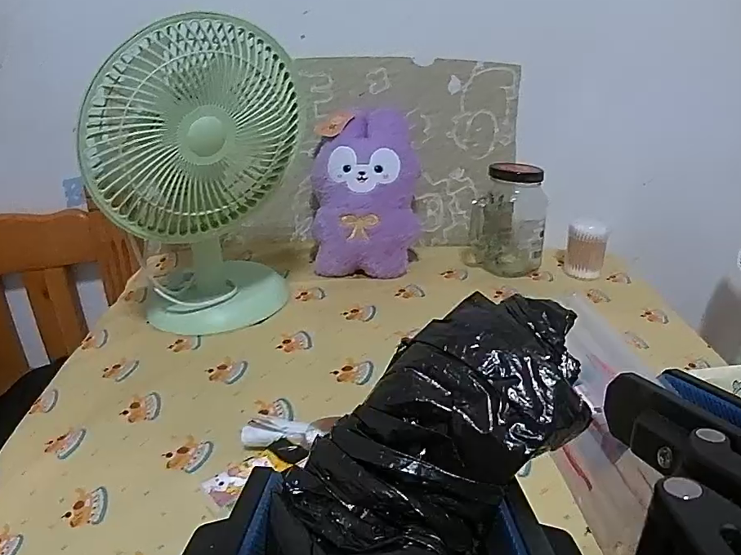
Which is narrower when measured in real life, the black plastic bag roll at (389,510) or the purple plush toy at (366,170)?
(A) the purple plush toy (B) the black plastic bag roll
B
Measured from the camera, is the purple plush toy at (366,170) closer or farther than the green desk fan at (189,119)?
(A) closer (B) farther
B
With respect to the green desk fan at (189,119), where is the black plastic bag roll at (389,510) in depth from the camera: closer or farther?
(A) farther (B) closer
B
To bring the purple plush toy at (366,170) to the green desk fan at (189,119), should the robot move it toward the left or the right side of the image?
(A) right (B) left
B
which direction does the green desk fan at (189,119) need to be dragged to reach the black plastic bag roll at (389,510), right or left?
(A) left (B) right
B
Take the black plastic bag roll at (389,510) as the reference point: in the frame, is the green desk fan at (189,119) up or down from it?
(A) up (B) down
A
